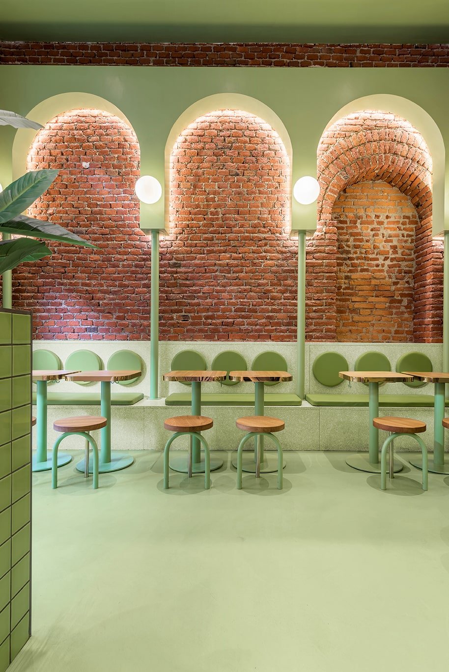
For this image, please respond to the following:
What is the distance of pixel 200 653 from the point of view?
1.43 metres

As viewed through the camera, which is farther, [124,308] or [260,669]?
[124,308]

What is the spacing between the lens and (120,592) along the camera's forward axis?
1.76 m

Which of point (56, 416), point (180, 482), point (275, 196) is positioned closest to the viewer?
point (180, 482)

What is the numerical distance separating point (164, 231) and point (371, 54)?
3.33m

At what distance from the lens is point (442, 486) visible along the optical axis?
3.10m

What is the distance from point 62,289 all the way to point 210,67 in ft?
10.2

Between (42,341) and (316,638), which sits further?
(42,341)

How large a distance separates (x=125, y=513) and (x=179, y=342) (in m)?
2.32

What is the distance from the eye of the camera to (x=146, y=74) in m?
4.33

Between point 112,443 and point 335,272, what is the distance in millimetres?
3269

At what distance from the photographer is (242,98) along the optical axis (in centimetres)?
439

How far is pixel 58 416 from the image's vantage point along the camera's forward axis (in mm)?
4023

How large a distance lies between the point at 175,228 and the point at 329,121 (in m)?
2.16

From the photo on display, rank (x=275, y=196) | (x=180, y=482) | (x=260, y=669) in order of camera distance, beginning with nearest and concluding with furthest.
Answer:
(x=260, y=669) → (x=180, y=482) → (x=275, y=196)

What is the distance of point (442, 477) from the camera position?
3299 mm

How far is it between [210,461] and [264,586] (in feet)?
6.11

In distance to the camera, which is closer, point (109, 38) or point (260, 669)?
point (260, 669)

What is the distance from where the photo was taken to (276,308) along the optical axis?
4.80 m

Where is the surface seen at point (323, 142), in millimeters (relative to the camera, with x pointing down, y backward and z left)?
(-2404, -4777, -1226)

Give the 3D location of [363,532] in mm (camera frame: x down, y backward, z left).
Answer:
(1189, -2328, -838)

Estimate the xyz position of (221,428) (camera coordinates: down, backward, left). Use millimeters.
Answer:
(972, -4039, 33)

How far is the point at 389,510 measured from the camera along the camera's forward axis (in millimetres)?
2639
